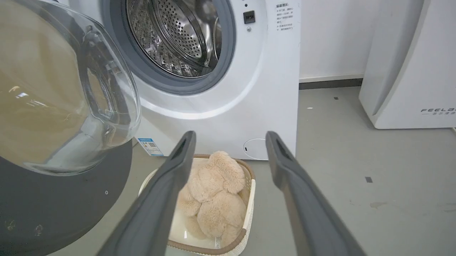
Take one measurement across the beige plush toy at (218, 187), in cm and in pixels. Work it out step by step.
True size ~ 23.9 cm
Endpoints: (200, 238), (230, 157)
Size in pixels = sqrt((230 - 200)**2 + (238 - 157)**2) = 86 px
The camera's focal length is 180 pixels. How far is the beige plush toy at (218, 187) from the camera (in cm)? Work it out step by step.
Distance = focal length * true size / size in pixels = 180 * 23.9 / 86 = 50.0 cm
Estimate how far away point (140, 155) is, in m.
0.85
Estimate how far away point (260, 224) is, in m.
0.50
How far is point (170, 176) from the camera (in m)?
0.08
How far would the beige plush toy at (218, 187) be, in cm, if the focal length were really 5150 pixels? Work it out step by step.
Distance = focal length * true size / size in pixels = 5150 * 23.9 / 86 = 1431.2 cm
